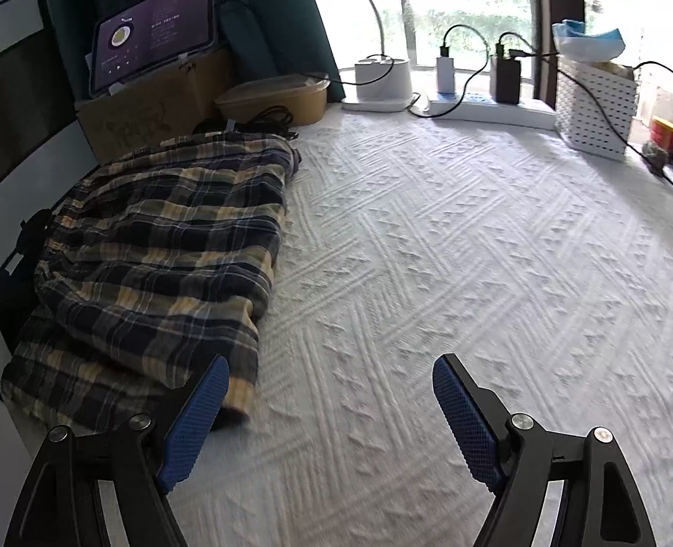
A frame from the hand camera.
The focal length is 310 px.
In the actual world, the power strip at pixel <485, 108> is how far from the tan container at pixel <273, 98> (mm)? Just the number. Answer: 284
In the actual world, pixel <233, 57> is how far from pixel <288, 357> (mm)? Just the number. Answer: 496
In the actual world, pixel <64, 281> is how far from pixel <216, 496> (mm)? Just the number. Answer: 188
In the actual world, pixel <488, 380> is how far from pixel <240, 411> (mm)? Just the number. Answer: 121
Give me the range from the camera to the power strip at pixel <485, 108>. [mm] Just the number. Answer: 338
Can you tell me which is farther away, pixel <216, 496> or the tan container at pixel <273, 98>? Answer: tan container at pixel <273, 98>
